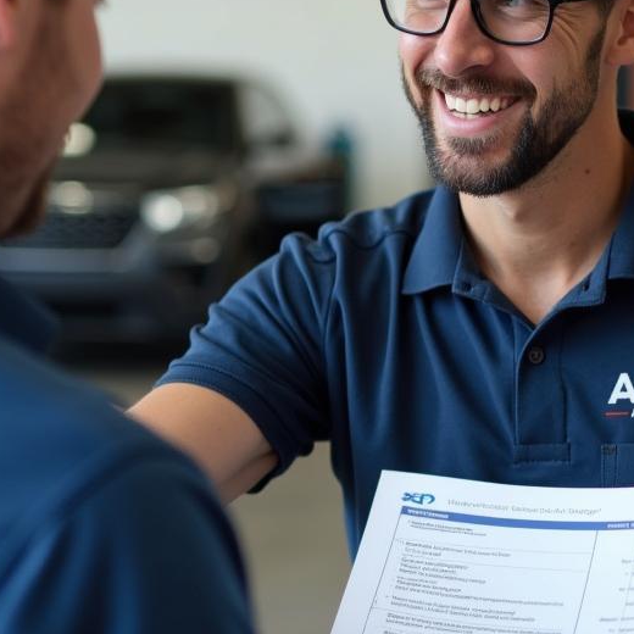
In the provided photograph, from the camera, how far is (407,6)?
1634 millimetres

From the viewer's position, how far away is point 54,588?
0.69m

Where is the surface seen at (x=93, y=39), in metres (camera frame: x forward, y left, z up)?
(0.92, 0.13, 0.16)

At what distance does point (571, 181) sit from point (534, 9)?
185 millimetres

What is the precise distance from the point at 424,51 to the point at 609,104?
0.79ft

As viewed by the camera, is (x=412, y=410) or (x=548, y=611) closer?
(x=548, y=611)

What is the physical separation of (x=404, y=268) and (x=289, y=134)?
7.13 m

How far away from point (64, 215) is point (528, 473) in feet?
19.3

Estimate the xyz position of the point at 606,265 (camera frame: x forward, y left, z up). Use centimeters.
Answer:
(158, -29, 5)

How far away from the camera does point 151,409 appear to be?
157 cm

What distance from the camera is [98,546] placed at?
2.29 ft

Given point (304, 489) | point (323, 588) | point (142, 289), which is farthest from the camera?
point (142, 289)

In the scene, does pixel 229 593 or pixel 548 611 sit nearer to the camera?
pixel 229 593

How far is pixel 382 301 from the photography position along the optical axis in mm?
1661

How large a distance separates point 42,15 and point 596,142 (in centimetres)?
95

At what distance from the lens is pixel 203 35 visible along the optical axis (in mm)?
12101

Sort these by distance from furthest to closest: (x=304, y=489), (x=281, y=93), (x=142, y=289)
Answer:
(x=281, y=93) → (x=142, y=289) → (x=304, y=489)

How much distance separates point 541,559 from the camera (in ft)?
4.18

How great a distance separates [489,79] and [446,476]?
0.41 m

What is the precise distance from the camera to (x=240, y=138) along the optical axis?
27.0 ft

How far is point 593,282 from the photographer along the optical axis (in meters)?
1.58

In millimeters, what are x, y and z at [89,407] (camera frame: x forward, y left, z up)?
(744, 107, -43)

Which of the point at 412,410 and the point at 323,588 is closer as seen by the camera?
the point at 412,410
